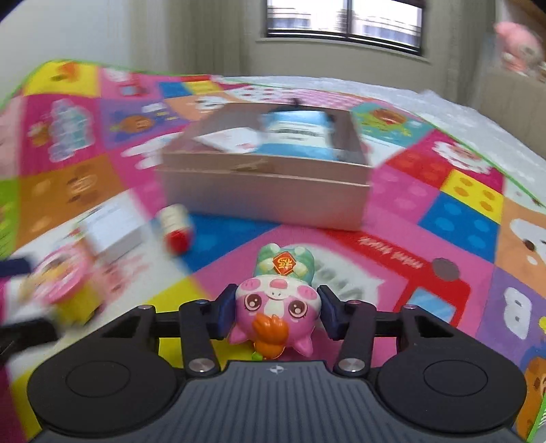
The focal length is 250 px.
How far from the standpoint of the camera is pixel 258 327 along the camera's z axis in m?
0.102

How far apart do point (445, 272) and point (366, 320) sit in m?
0.147

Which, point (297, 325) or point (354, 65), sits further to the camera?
point (354, 65)

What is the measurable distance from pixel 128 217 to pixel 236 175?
113mm

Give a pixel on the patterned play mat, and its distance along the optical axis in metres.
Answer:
(443, 218), 0.236 metres

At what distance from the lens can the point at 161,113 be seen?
20.85 inches

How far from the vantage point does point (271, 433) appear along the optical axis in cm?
3.6

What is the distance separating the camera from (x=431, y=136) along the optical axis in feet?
1.408

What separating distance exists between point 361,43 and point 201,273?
218.5 centimetres

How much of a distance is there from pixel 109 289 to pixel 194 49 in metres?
2.123

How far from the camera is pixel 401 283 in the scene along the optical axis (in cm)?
17.4

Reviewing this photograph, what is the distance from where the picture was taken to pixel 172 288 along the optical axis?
17.5 centimetres

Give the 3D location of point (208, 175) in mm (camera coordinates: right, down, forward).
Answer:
(-58, -49, 212)

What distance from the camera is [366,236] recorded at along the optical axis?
8.59 inches

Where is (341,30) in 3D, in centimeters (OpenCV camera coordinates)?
(52.8, -162.5, 151.7)

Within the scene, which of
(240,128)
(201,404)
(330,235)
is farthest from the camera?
(240,128)

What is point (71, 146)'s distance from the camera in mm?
357

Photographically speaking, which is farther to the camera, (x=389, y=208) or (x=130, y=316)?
(x=389, y=208)
